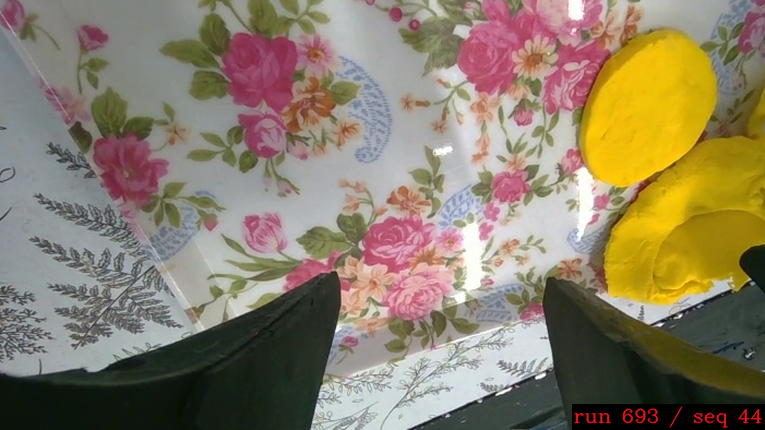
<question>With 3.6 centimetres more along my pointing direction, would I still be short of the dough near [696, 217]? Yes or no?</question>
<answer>yes</answer>
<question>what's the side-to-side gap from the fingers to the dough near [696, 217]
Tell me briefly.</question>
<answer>Close to 12.6 centimetres to the right.</answer>
